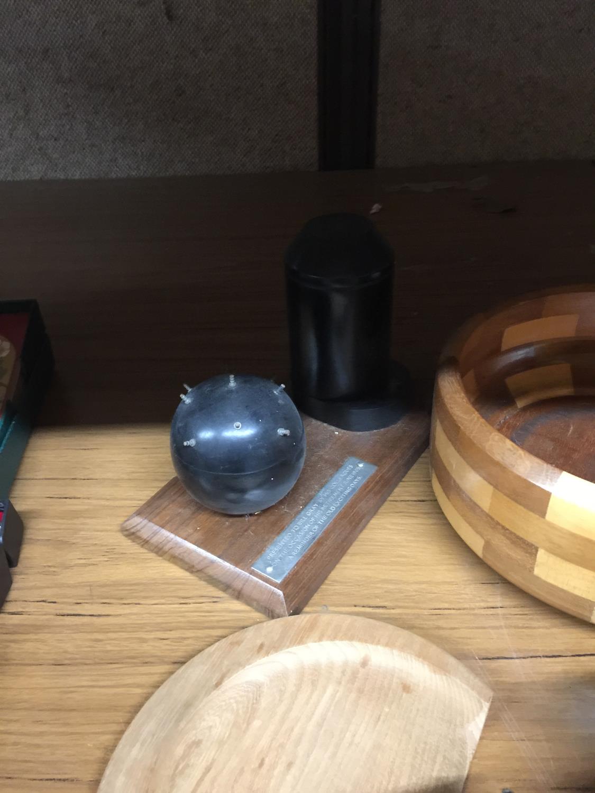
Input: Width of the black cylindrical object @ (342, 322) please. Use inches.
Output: around 2.3 in
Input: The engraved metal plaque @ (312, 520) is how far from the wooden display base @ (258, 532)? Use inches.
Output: around 1.2 in
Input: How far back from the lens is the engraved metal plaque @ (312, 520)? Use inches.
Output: around 23.7 in
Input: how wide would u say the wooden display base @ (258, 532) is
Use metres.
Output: around 0.097 m
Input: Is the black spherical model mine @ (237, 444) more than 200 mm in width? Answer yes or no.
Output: no
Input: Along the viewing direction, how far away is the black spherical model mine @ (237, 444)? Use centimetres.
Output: around 56.3 cm
